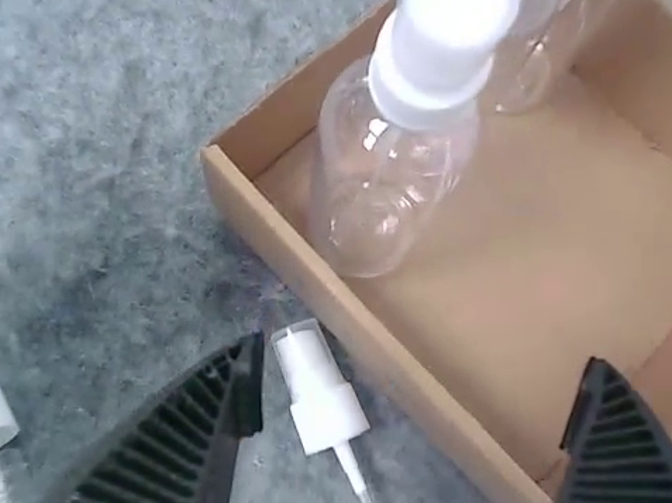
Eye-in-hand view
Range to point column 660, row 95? Roughly 243 millimeters from the viewpoint.
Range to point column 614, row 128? Roughly 261 millimeters from the viewpoint.
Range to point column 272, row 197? Roughly 237 millimeters from the viewpoint.
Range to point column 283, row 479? Roughly 214 millimeters from the viewpoint.
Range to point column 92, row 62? Roughly 250 millimeters from the viewpoint.
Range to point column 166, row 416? Roughly 105 millimeters from the viewpoint.
